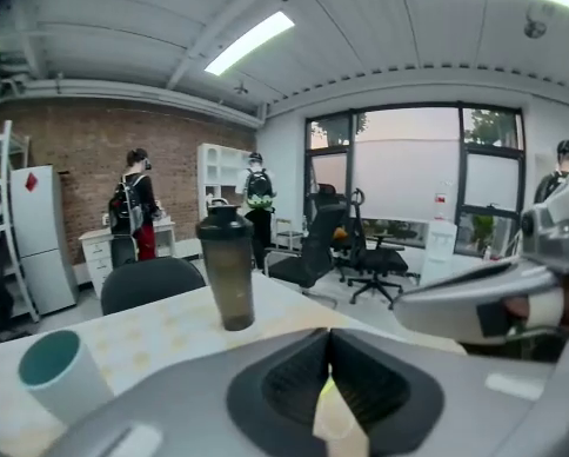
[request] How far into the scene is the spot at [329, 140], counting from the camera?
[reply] ~3.00 m
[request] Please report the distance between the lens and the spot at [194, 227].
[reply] ~3.14 m
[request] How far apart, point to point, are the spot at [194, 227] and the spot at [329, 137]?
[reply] ~2.88 m
